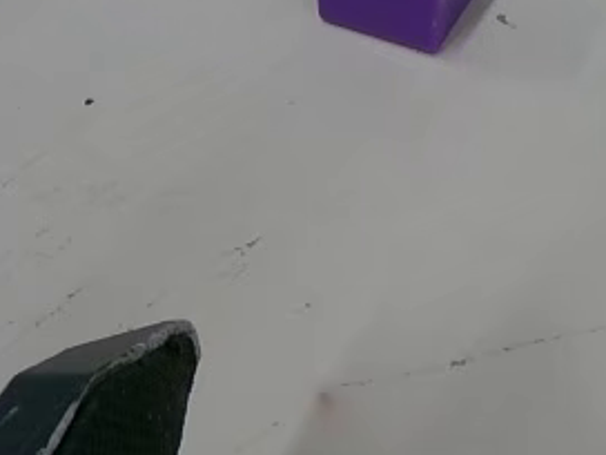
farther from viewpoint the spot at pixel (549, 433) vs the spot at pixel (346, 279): the spot at pixel (346, 279)
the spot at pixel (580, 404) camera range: 0.137m
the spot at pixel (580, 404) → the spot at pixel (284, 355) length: 0.049m
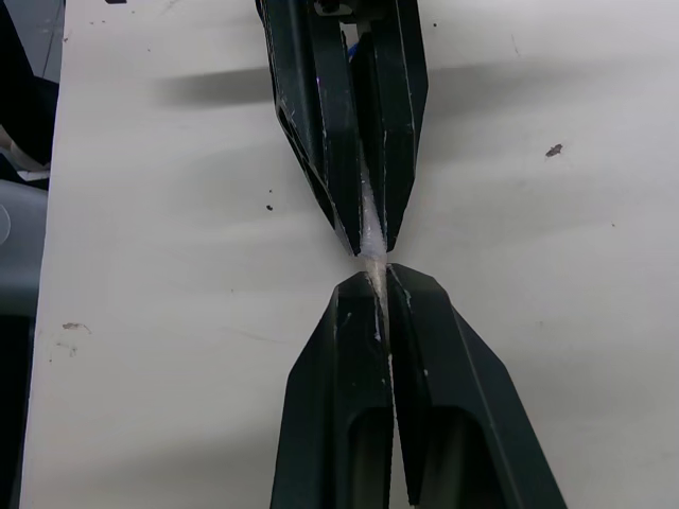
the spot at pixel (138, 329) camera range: 0.112m
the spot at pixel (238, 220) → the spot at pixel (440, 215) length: 0.062m
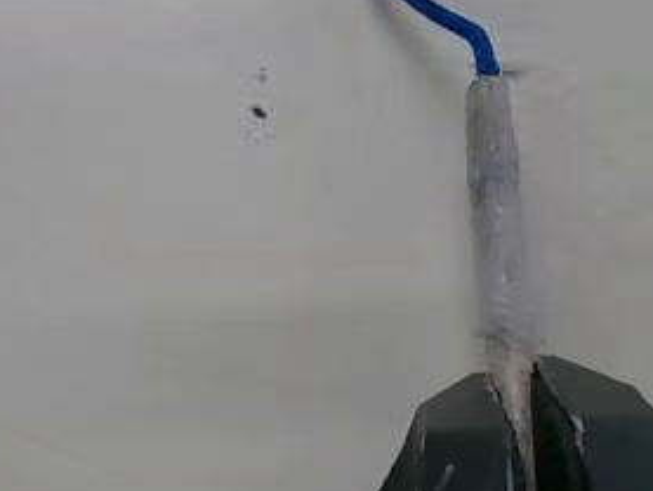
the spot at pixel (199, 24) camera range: 0.140m
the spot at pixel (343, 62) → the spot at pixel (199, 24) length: 0.022m
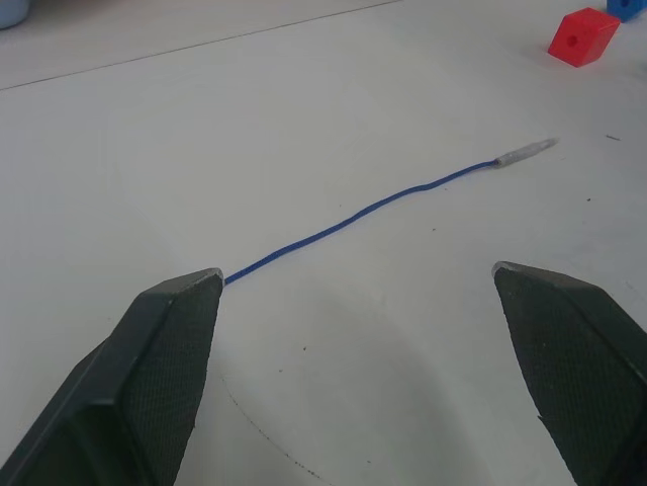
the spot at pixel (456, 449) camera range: 0.119m
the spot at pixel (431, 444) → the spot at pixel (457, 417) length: 0.012m
